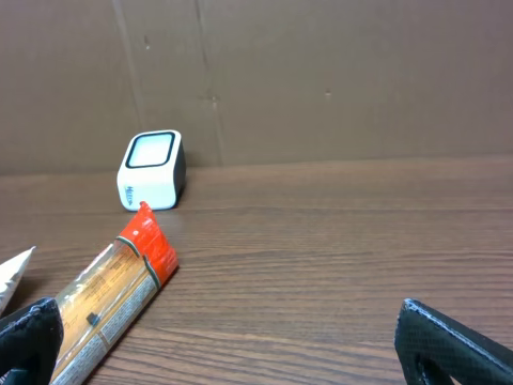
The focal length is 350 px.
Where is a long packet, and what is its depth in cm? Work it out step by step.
Location: (103, 299)
Edge pixels: (77, 276), (131, 321)
Size in pixels = sqrt((131 - 77)^2 + (321 - 276)^2) = 70 px
Real size: about 6.4 cm
Distance from the camera = focal length * real size / size in pixels = 350 * 6.4 / 70 = 32.0 cm
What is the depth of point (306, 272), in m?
0.369
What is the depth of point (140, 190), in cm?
52.4
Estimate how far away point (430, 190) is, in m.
0.481
